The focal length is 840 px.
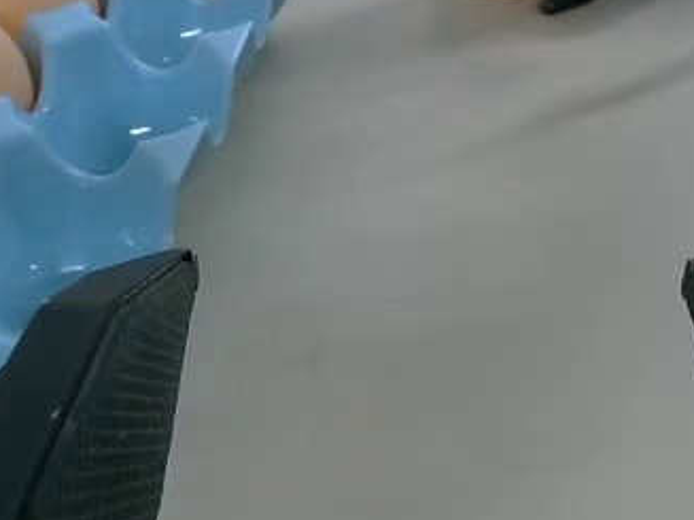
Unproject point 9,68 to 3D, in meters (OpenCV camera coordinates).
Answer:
(-0.083, -0.048, 0.209)

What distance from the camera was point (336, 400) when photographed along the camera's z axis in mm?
177

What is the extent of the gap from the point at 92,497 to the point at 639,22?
0.263 m

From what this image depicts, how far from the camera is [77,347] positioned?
72 millimetres

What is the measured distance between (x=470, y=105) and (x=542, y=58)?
0.117ft

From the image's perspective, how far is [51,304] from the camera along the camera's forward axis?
0.078 m

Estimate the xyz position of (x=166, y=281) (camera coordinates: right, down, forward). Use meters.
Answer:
(-0.019, 0.002, 0.092)

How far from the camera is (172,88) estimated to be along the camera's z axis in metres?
0.228

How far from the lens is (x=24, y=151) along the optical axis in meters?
0.189

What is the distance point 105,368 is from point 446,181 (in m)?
0.166

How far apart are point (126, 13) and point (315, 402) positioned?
133mm

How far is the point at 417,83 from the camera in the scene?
26.2 cm

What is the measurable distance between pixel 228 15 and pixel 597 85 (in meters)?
0.115

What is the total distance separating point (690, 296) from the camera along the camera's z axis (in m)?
0.103

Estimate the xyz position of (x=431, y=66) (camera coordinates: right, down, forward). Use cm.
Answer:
(2.8, -6.3, 26.8)

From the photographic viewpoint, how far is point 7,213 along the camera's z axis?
0.188 m

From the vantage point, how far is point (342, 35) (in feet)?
0.939

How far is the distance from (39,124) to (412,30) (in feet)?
0.438

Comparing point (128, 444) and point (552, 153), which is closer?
point (128, 444)
